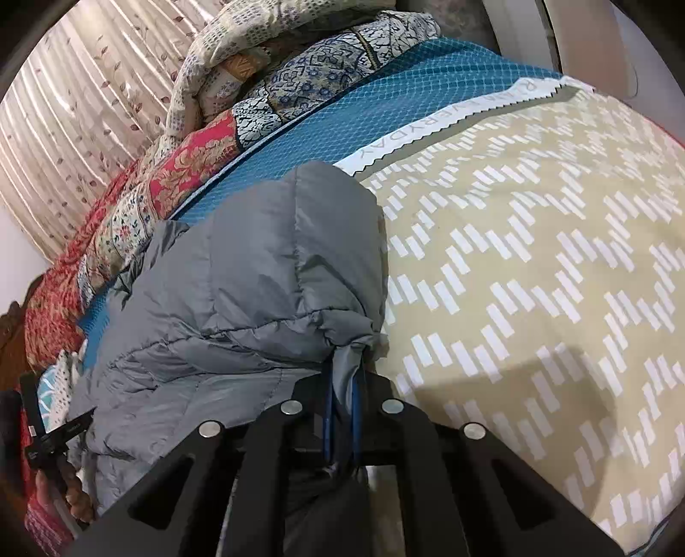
In this image, which is closer: point 538,388 or point 217,134? -> point 538,388
In this image, which is closer: point 475,408 or point 396,114? -> point 475,408
In this image, which is closer: point 404,297 or point 517,356? -> point 517,356
Check: point 558,264 nearer than 4 cm to camera? True or false? -> false
For the log: distance between point 558,264 and point 404,297 (cm)? -> 7.4 cm
I need the actual distance from point 538,388 to point 217,134, not the on-screen one. I need it in cm. -> 55.3 cm
Estimate the true distance between point 396,114 and point 475,408. I need it in cm. -> 28.3 cm
